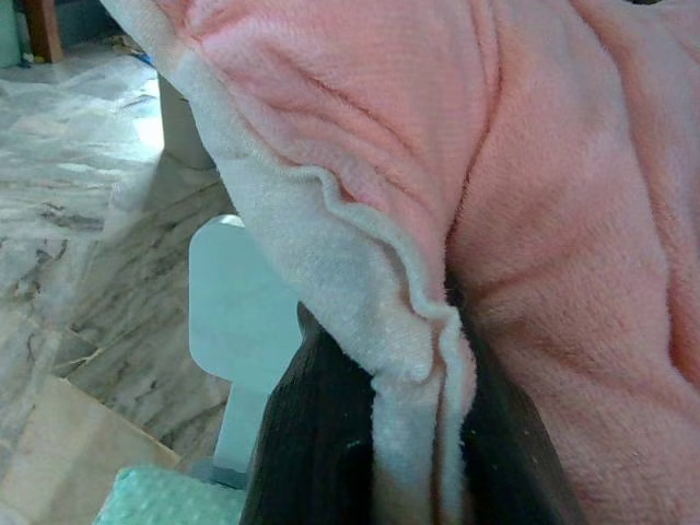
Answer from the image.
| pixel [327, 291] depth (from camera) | 6 cm |
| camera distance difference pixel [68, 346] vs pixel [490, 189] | 92 cm |
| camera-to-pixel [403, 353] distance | 6 cm |
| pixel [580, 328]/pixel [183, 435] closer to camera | Pixel [580, 328] |
